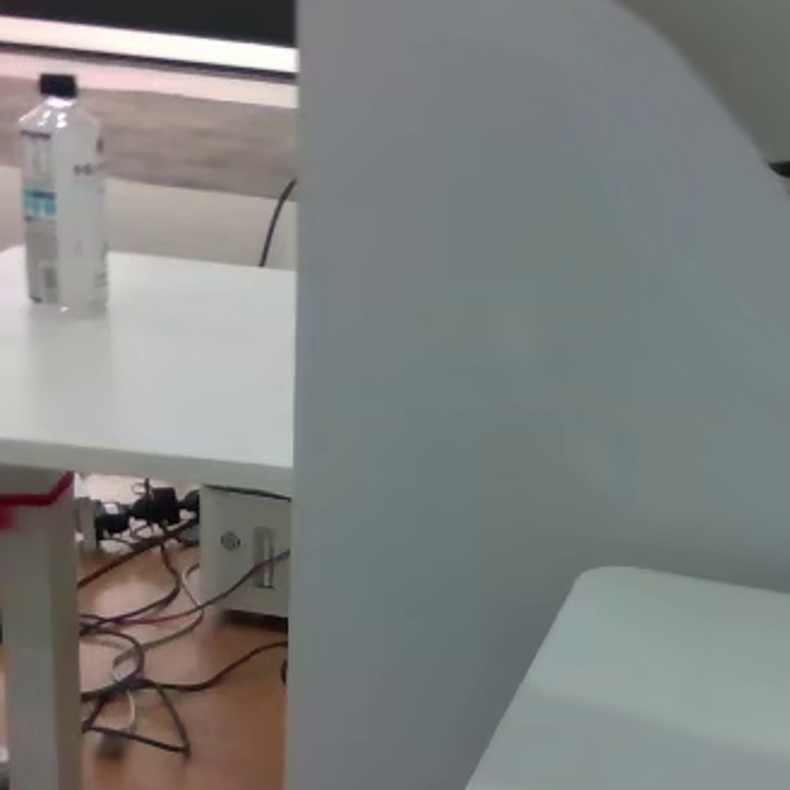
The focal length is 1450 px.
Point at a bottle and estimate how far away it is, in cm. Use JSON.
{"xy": [61, 200], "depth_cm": 99.6}
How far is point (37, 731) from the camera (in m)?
0.994
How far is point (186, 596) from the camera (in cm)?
163.5
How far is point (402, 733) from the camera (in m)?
0.810
